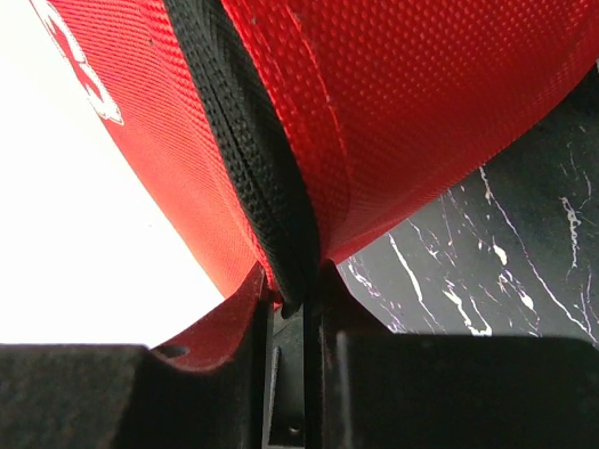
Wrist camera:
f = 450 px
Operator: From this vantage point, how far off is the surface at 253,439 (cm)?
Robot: 8.0 cm
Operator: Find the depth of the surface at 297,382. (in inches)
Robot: 9.4 in
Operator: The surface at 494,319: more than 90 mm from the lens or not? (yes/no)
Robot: yes
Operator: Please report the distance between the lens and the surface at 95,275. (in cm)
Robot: 58.1 cm
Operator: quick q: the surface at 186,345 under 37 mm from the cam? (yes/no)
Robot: no
